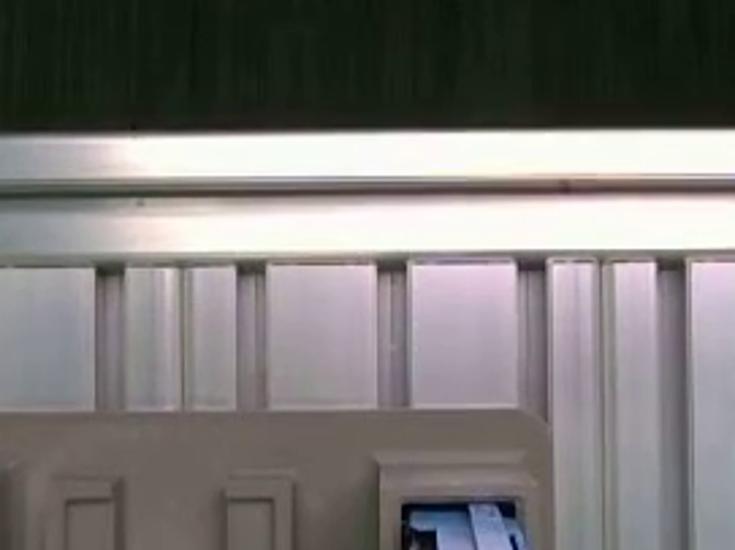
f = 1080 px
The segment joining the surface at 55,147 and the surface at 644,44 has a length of 92 cm.
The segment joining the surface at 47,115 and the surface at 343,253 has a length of 90 cm.
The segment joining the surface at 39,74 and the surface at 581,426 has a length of 95 cm.
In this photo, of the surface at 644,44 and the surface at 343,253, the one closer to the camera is the surface at 343,253.
